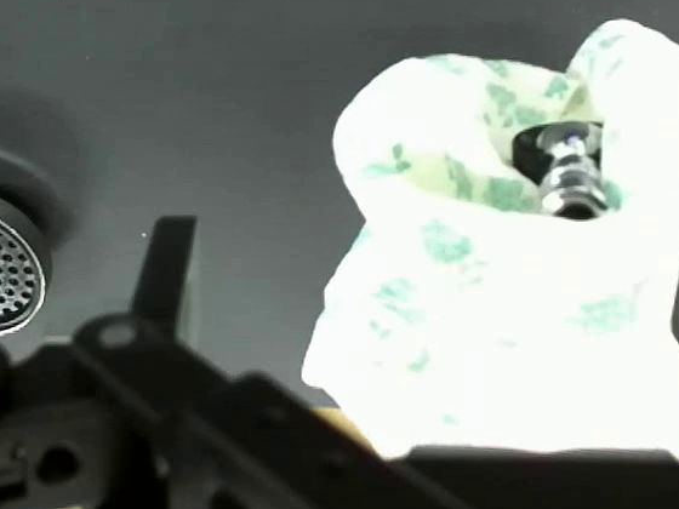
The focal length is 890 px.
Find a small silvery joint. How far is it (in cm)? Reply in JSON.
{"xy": [571, 177], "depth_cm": 21.6}
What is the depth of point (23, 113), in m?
0.472
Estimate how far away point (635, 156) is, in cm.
21.7
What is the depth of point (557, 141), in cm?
23.6
